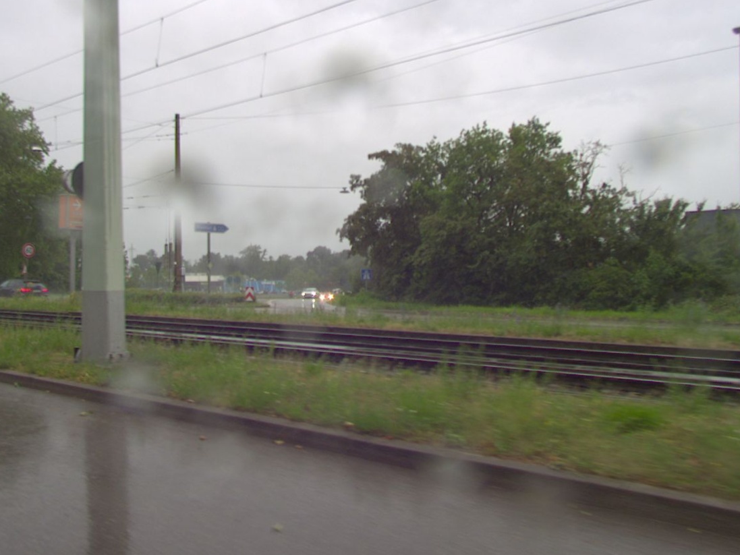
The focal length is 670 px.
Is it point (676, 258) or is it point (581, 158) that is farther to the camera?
point (581, 158)

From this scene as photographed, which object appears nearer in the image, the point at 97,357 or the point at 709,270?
the point at 97,357

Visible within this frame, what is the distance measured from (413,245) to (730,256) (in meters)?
20.0

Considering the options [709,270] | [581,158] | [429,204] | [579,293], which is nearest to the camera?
[709,270]

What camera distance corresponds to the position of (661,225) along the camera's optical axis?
3690 cm

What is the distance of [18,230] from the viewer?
66.6 metres

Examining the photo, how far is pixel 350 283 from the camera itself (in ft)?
201

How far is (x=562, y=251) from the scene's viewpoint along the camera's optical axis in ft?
132

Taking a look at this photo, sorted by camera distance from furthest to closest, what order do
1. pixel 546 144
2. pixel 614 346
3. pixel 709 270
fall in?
pixel 546 144
pixel 709 270
pixel 614 346

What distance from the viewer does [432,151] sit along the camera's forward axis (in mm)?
48251

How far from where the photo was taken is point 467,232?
40637 millimetres

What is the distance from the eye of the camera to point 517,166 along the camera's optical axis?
41.1 m

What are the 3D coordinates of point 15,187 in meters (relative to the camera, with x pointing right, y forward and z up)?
(-32.01, 57.82, 7.91)

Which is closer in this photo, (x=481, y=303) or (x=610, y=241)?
(x=610, y=241)

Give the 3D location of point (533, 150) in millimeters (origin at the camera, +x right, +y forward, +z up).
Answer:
(10669, 45784, 8216)

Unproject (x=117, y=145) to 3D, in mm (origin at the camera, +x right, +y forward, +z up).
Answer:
(-3459, 8887, 1755)

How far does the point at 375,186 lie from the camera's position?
49.6 m

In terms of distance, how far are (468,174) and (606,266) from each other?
9.50 metres

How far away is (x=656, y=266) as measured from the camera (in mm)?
36581

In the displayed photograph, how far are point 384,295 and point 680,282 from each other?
2189 centimetres

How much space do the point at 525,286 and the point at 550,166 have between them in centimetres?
671

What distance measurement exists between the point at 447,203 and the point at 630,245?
35.4 feet

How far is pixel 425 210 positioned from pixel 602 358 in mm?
39400
